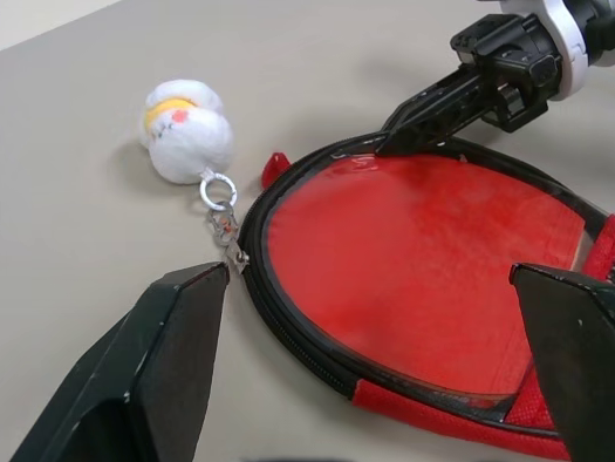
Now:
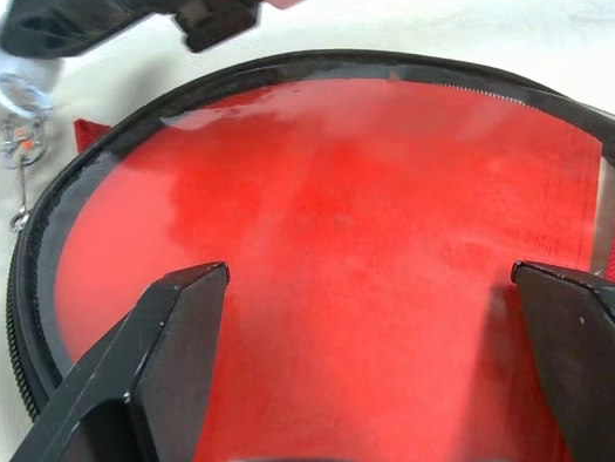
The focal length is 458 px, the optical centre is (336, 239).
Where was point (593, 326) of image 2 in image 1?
on the gripper
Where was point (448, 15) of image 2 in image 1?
hidden
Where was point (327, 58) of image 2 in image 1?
[455, 148]
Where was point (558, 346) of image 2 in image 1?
on the gripper
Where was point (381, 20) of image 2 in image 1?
hidden
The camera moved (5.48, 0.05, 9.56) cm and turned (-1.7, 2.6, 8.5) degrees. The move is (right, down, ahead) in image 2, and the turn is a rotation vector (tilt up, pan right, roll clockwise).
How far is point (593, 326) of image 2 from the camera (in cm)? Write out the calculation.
In image 1: it moves with the camera, so can't triangulate
Depth by eye ≈ 7.2 cm
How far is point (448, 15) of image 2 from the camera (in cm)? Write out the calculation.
In image 1: hidden, so can't triangulate
Depth by eye ≈ 23.0 cm
